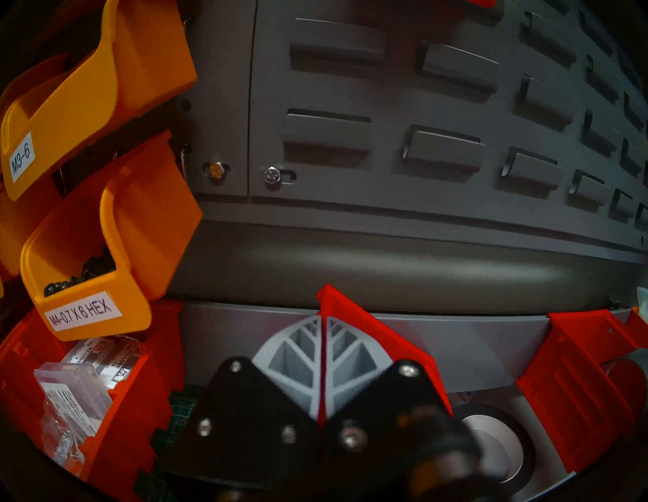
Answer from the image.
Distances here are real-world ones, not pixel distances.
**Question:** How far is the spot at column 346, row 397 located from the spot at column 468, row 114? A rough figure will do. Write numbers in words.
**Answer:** Sixteen centimetres.

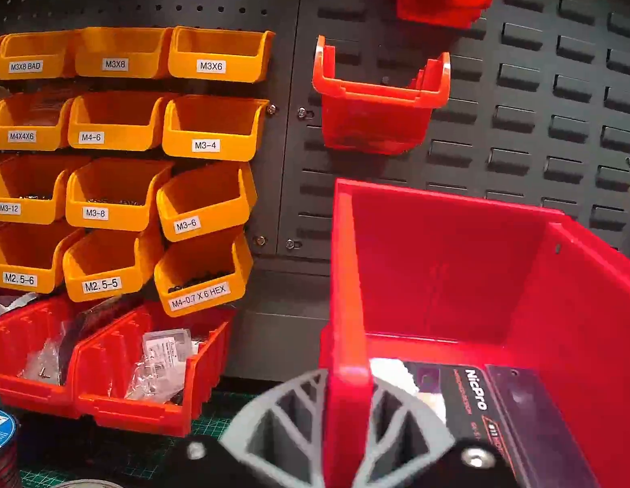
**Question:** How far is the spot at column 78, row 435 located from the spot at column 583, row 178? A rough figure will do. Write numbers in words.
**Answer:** Sixty-eight centimetres.

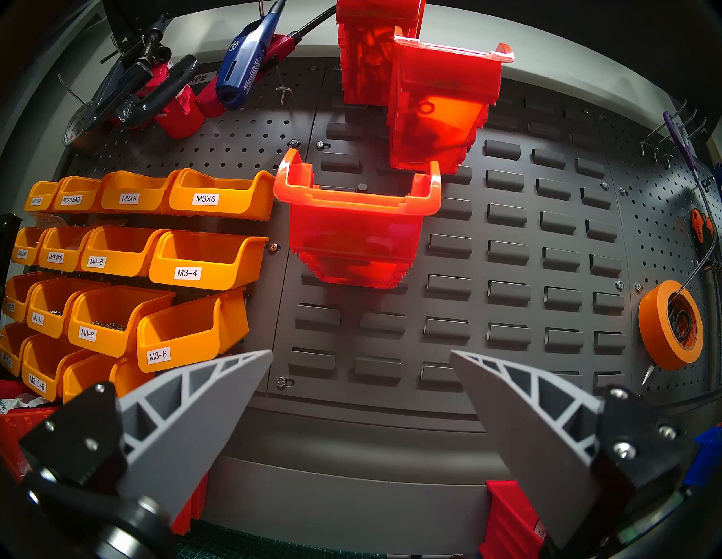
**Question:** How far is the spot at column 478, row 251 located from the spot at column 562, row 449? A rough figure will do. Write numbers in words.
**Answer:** Thirty centimetres.

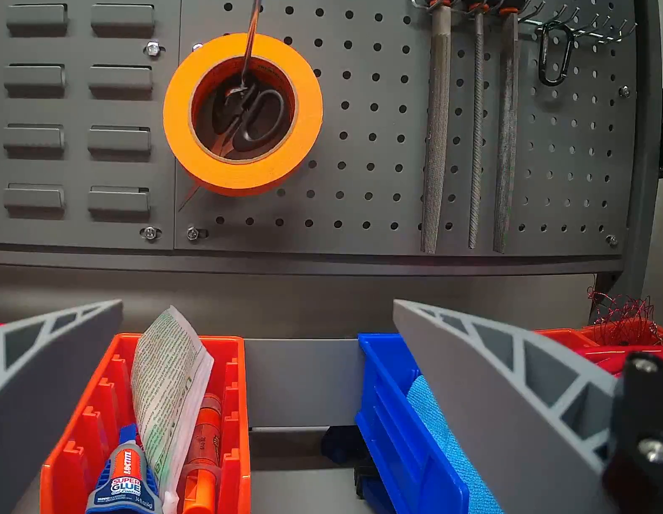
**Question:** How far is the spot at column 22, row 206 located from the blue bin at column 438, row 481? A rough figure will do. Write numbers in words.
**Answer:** Thirty-six centimetres.

